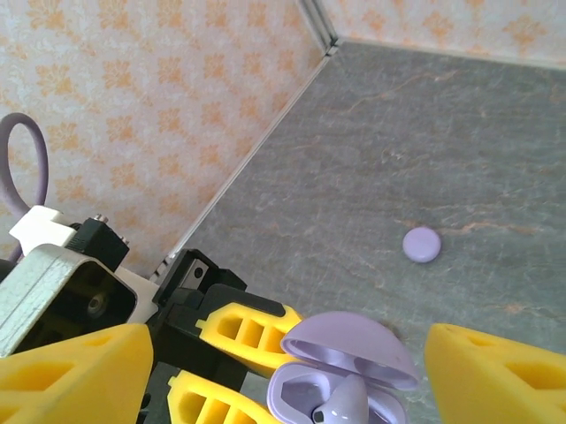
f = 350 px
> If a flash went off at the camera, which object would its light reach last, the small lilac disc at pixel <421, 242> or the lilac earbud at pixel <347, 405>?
the small lilac disc
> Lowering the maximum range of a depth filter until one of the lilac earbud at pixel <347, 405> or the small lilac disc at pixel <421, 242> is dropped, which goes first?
the small lilac disc
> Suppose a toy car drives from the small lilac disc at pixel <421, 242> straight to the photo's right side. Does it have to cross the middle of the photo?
no
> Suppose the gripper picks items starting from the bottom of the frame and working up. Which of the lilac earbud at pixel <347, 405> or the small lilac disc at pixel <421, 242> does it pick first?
the lilac earbud
